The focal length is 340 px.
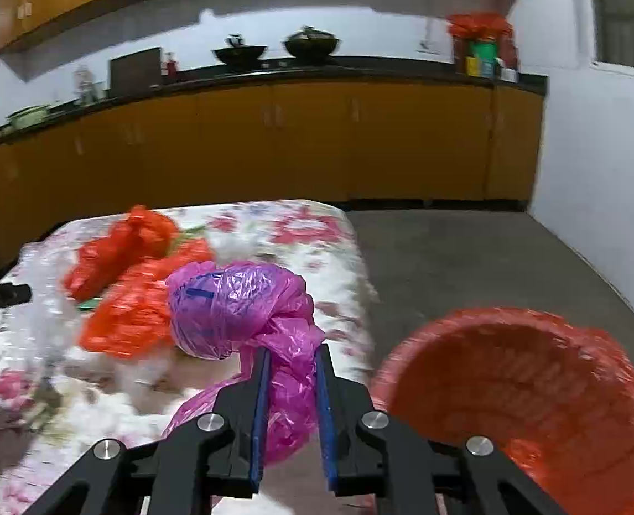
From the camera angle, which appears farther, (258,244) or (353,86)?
(353,86)

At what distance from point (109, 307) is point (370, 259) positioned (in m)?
1.252

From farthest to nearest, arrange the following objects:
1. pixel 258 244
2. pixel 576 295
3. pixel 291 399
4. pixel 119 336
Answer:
pixel 576 295, pixel 258 244, pixel 119 336, pixel 291 399

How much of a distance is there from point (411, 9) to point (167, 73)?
5.415 ft

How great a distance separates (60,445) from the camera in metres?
0.174

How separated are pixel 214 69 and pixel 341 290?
2.088 metres

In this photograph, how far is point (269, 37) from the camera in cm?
181.6

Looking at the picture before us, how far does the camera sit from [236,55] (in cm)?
156.9

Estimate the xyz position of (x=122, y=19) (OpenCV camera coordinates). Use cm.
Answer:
(-130.0, -167.8, 164.3)

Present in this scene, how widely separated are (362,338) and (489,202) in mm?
1903

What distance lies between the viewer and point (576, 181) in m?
1.358

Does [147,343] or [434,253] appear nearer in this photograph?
[147,343]

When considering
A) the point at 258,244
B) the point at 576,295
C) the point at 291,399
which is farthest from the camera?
the point at 576,295

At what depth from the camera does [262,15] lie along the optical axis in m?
1.740

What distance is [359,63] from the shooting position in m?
1.891

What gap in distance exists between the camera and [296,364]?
11.0cm

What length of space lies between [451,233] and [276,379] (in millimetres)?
1656

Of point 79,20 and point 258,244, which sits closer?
point 258,244

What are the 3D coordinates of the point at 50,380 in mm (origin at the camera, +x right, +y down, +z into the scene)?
(-245, 113, 228)

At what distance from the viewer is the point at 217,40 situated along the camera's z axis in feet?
5.898

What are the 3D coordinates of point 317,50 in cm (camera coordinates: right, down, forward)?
(2.2, -110.5, 158.4)

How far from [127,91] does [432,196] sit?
6.715 ft

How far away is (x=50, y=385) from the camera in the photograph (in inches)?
8.77
